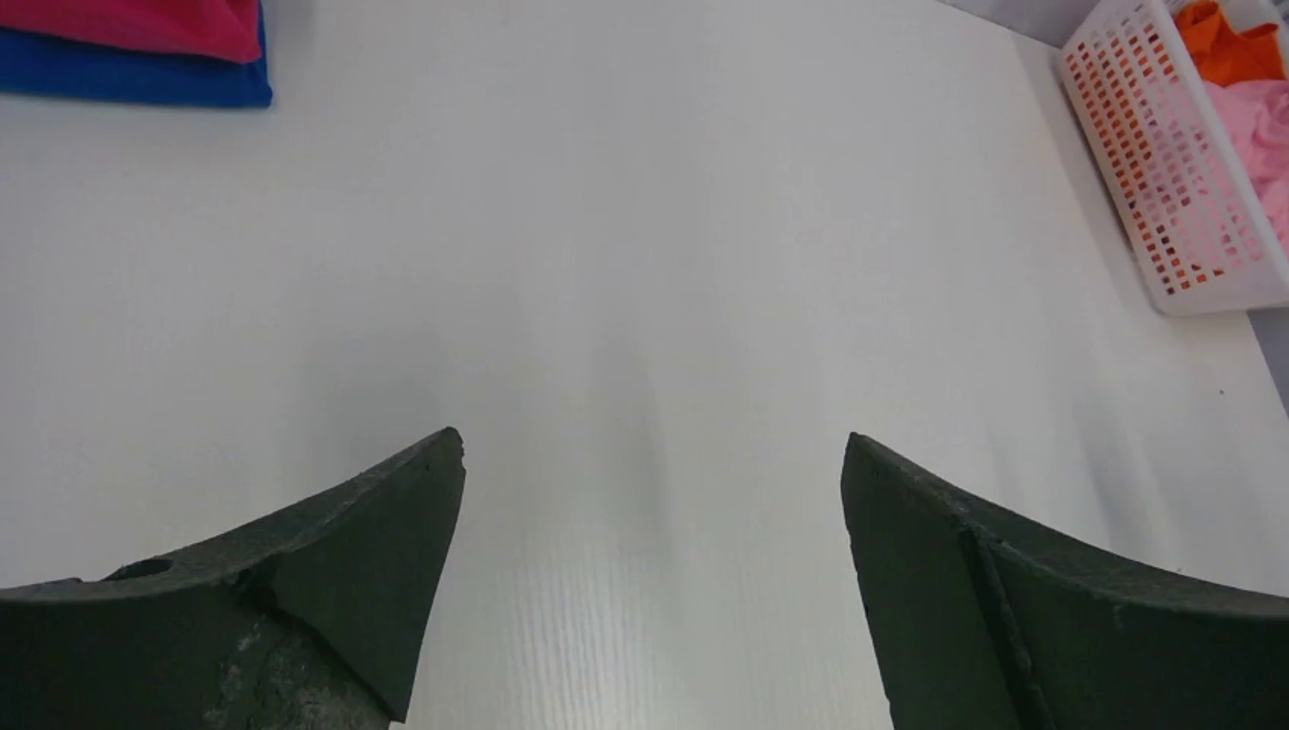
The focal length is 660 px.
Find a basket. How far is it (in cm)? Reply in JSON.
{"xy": [1163, 169], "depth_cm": 54.8}
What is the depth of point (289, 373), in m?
0.268
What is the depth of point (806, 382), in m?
0.382
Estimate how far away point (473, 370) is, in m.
0.301
